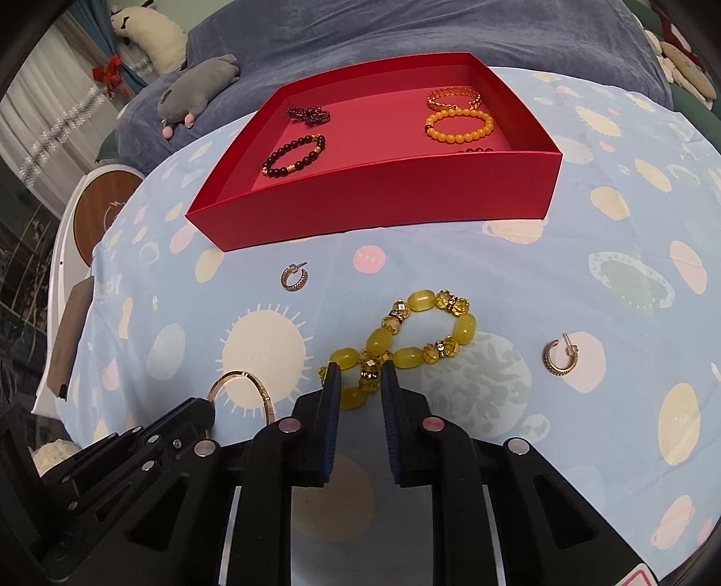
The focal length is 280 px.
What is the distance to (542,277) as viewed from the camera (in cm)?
12.6

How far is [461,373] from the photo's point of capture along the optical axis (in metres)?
0.12

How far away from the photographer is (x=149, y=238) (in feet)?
0.92

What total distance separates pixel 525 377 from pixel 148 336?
0.28 m

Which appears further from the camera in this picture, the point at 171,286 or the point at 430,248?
the point at 171,286

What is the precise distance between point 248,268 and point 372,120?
19.5cm

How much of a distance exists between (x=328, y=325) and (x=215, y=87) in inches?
48.95

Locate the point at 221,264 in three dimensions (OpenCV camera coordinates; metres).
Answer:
(-0.111, -0.031, 0.201)

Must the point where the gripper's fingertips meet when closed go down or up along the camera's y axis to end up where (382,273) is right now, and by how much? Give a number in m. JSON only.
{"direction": "up", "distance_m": 0.053}

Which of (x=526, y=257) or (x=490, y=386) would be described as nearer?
(x=490, y=386)

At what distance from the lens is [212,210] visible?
6.32 inches

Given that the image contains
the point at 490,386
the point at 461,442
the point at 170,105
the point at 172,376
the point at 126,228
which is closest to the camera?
the point at 461,442

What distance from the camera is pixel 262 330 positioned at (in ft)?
0.53

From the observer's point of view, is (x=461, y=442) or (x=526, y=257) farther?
(x=526, y=257)

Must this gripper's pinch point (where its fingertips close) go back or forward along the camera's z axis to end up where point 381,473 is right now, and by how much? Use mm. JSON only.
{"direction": "back", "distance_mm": 21}

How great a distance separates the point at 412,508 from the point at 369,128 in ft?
0.97

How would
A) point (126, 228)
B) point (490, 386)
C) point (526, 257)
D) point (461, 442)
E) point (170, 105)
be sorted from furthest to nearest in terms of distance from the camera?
point (170, 105) > point (126, 228) > point (526, 257) > point (490, 386) > point (461, 442)

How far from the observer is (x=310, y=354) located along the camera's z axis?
145 mm

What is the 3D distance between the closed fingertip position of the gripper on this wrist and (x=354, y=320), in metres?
0.03

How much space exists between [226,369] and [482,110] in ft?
1.02

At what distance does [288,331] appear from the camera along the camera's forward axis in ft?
0.51

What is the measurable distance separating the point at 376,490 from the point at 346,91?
38.6 centimetres

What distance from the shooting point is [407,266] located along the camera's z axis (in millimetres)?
153

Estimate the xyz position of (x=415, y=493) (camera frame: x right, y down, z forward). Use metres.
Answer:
(0.023, 0.083, 0.100)

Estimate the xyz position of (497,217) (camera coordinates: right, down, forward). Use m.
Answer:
(0.081, -0.051, 0.148)

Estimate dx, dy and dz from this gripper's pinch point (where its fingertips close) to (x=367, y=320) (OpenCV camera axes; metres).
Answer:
(0.002, -0.028, 0.015)

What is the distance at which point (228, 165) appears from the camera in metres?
0.21
